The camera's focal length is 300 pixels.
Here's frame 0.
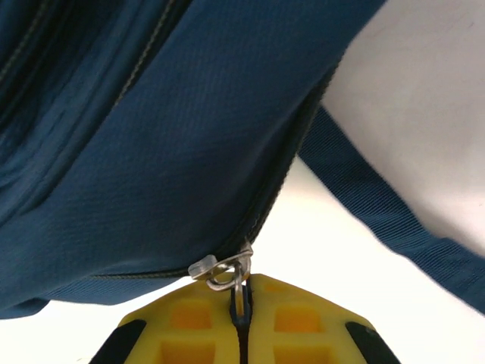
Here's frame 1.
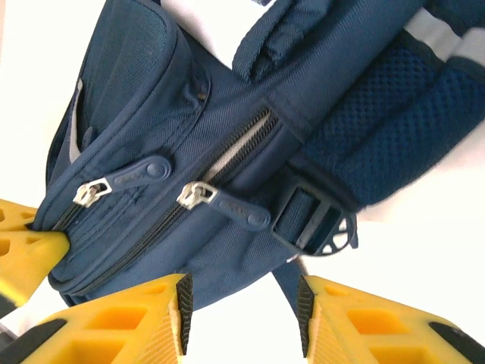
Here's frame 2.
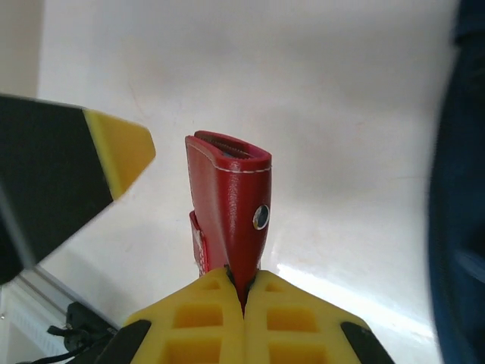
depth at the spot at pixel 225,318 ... 6 cm
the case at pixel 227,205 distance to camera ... 8 cm
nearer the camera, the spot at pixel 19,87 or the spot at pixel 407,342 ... the spot at pixel 407,342
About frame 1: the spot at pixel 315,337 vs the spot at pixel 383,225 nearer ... the spot at pixel 315,337
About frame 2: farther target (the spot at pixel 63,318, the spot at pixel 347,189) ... the spot at pixel 63,318
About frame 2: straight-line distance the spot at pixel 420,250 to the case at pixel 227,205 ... 17 cm
